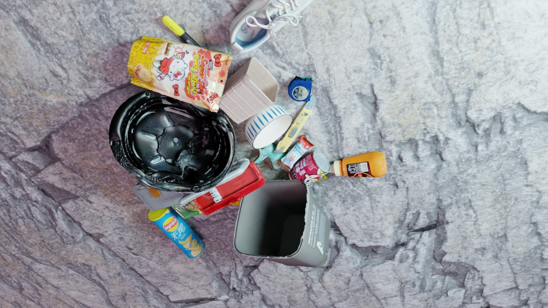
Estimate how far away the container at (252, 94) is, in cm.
86.7
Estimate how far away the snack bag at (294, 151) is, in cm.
99.6
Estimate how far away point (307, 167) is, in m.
0.982
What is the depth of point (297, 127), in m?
0.944
